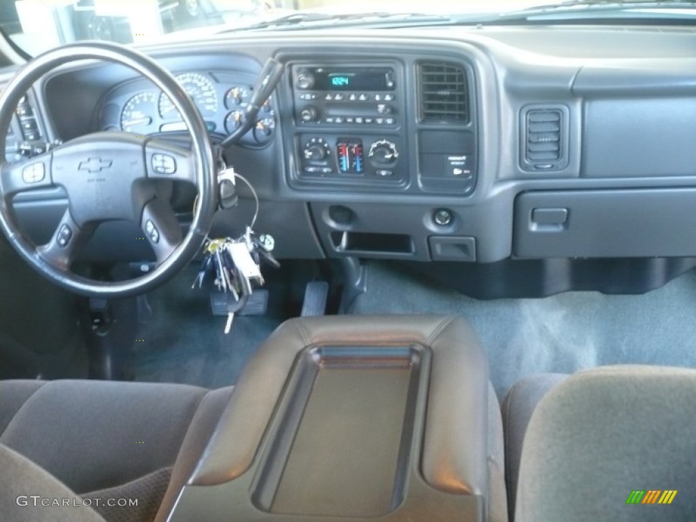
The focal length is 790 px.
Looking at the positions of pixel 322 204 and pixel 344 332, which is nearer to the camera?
pixel 344 332

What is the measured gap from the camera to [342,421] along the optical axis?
45.8 inches

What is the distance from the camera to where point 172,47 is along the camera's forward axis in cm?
173

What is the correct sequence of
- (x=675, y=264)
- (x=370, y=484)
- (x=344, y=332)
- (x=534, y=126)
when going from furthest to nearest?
(x=675, y=264) > (x=534, y=126) > (x=344, y=332) > (x=370, y=484)

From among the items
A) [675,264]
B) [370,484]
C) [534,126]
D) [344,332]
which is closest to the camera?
[370,484]

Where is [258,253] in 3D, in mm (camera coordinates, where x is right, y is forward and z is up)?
(-184, 1634, 15)

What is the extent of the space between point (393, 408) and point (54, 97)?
1.11 meters

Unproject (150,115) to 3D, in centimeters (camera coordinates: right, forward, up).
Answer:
(-45, 180, 33)

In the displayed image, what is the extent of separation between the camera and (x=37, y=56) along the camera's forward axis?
146cm

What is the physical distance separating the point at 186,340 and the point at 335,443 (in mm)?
1287

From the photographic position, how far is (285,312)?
232 cm

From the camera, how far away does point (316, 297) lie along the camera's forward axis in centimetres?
222

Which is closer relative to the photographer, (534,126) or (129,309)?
(534,126)

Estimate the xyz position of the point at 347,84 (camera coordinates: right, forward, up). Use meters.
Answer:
(0.00, 1.66, 0.37)

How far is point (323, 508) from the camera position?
39.0 inches

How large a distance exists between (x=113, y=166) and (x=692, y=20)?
4.32 ft

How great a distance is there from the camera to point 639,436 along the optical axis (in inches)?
26.4

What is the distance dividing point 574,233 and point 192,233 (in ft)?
2.85

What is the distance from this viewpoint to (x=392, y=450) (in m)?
1.09

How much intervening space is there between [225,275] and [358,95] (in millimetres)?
465

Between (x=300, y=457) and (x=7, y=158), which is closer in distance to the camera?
(x=300, y=457)

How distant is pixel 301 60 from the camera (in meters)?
1.65

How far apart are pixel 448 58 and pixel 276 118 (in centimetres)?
39
